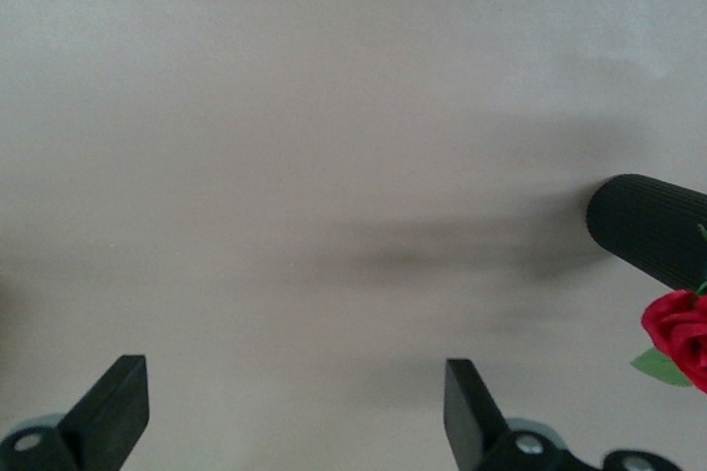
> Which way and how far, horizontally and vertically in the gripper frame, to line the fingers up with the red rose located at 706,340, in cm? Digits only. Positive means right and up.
(22.8, -4.5)
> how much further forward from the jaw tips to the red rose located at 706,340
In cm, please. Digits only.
12.1
